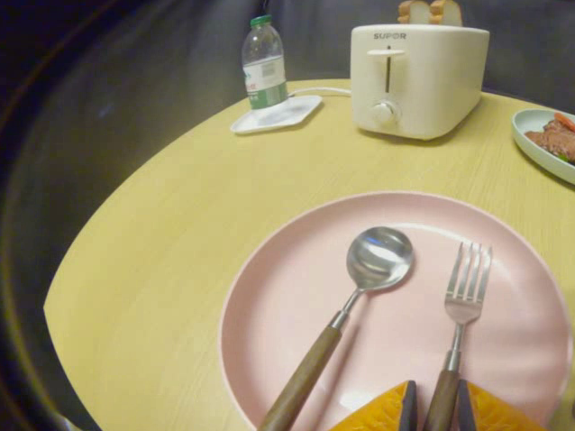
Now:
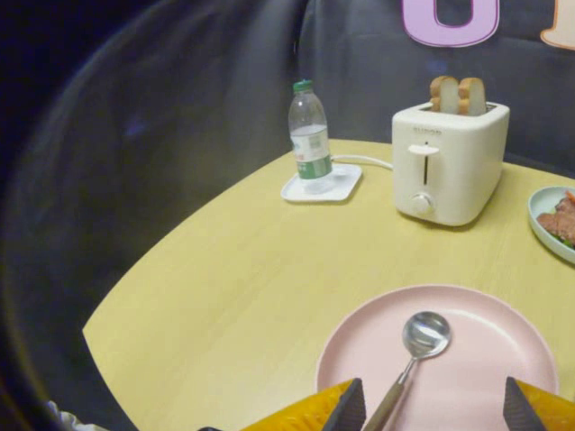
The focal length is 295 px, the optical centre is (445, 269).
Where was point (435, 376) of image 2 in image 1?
[391, 316]
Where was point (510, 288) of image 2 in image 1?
[493, 205]
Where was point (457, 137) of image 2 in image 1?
[425, 41]
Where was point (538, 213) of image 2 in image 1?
[524, 130]
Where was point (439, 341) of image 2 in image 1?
[397, 266]
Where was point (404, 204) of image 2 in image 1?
[362, 115]
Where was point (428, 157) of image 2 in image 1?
[390, 60]
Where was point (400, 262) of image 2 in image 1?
[354, 178]
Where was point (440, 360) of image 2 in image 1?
[398, 293]
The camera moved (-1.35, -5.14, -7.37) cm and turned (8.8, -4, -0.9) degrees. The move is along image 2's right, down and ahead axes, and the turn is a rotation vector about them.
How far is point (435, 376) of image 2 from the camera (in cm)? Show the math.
Same point in image 1: (391, 316)
Lens distortion: too large to triangulate
Estimated depth ~ 24.8 cm
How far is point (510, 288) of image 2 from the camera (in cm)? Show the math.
Same point in image 1: (493, 205)
Lens distortion: too large to triangulate
Estimated depth ~ 33.5 cm
